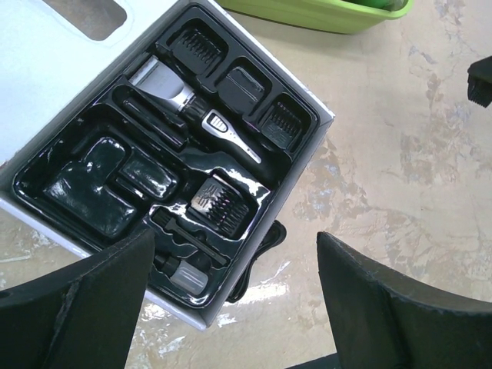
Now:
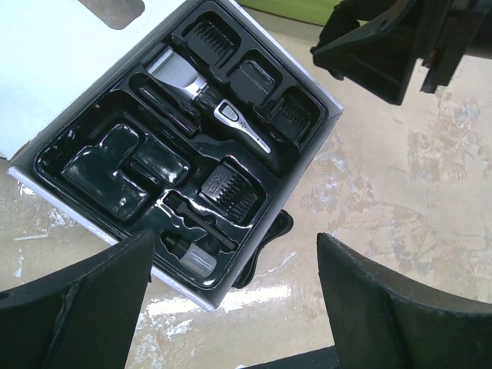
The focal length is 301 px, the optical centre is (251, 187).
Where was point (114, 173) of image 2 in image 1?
[100, 189]
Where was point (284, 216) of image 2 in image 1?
[276, 226]
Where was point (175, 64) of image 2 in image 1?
[161, 75]
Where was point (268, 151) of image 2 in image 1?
[259, 162]
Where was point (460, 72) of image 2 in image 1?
[451, 73]
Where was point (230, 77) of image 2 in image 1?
[218, 86]
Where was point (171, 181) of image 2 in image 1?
[159, 195]
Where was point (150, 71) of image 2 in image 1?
[134, 83]
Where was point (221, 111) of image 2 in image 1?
[210, 121]
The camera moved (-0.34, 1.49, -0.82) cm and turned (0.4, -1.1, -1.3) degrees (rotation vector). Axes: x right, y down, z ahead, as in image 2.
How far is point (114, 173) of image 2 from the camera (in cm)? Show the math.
Match in image 1: (100, 189)
Lens distortion: small
Corrected for the turn = (100, 189) rotated by (-0.4, 1.1, 1.3) degrees = (107, 188)
Disparity in y = 188 - 173 = 15 px
Pixels from centre = 188 - 187 = 1 px
Depth = (focal length * move down - pixels from centre * move ahead) / disparity = (301 * 1.49 - 1 * (-0.82)) / 15 = (448.49 - (-0.82)) / 15 = 449.31 / 15 = 30.0 cm
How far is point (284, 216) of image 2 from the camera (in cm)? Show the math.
Match in image 1: (276, 226)
Lens distortion: small
Corrected for the turn = (276, 226) rotated by (-0.4, 1.1, 1.3) degrees = (281, 229)
Disparity in y = 229 - 216 = 13 px
Pixels from centre = 229 - 187 = 42 px
Depth = (focal length * move down - pixels from centre * move ahead) / disparity = (301 * 1.49 - 42 * (-0.82)) / 13 = (448.49 - (-34.44)) / 13 = 482.93 / 13 = 37.1 cm
